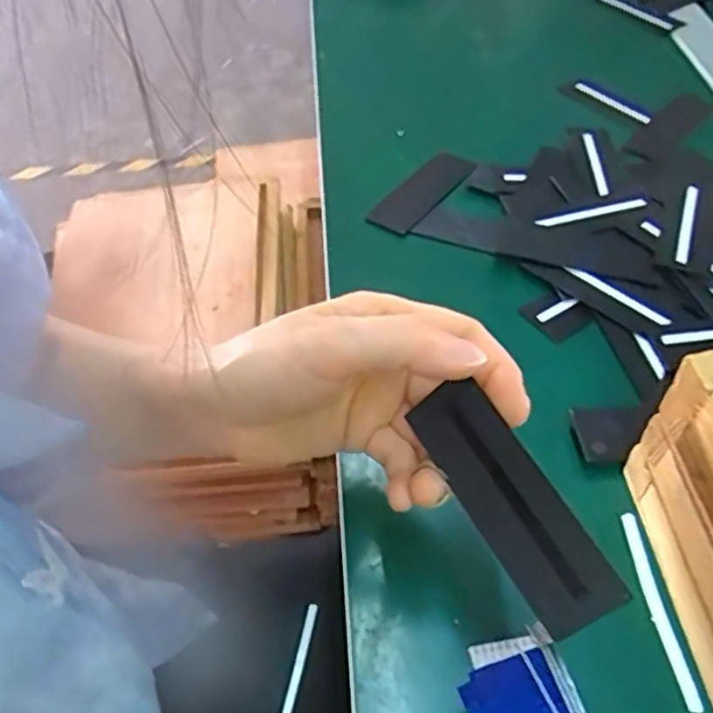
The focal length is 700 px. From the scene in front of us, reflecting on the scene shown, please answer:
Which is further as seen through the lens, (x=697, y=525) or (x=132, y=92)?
(x=132, y=92)

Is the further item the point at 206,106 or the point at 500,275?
the point at 206,106

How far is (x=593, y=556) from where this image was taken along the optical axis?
0.726 ft

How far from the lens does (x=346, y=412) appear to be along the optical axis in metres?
0.283

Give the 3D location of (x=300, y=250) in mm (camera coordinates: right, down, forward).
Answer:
(-96, -180, 1194)

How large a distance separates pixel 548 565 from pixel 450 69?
0.826 meters

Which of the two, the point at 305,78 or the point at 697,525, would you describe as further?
the point at 305,78

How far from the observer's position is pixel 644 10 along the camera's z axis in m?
0.656

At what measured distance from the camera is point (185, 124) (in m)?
2.329

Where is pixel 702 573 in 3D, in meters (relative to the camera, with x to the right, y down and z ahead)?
(0.130, 0.082, 0.263)

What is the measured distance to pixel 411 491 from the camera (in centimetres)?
25.1

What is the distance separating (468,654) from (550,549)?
7.1cm

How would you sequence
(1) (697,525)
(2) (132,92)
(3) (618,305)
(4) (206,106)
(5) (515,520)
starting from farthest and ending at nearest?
(4) (206,106)
(2) (132,92)
(3) (618,305)
(1) (697,525)
(5) (515,520)

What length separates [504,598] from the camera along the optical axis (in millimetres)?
280

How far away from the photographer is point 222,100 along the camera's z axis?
2.377 meters

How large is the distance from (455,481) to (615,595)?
6.3 cm

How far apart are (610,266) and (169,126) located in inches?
83.89

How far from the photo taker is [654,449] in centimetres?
29.9

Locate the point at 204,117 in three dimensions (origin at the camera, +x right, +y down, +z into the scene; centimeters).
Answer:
(-50.8, -79.4, 235.4)

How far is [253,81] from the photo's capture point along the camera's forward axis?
7.938 feet

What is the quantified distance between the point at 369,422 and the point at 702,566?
0.447ft

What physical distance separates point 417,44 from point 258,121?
4.890 ft

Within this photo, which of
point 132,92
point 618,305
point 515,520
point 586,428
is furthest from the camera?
point 132,92
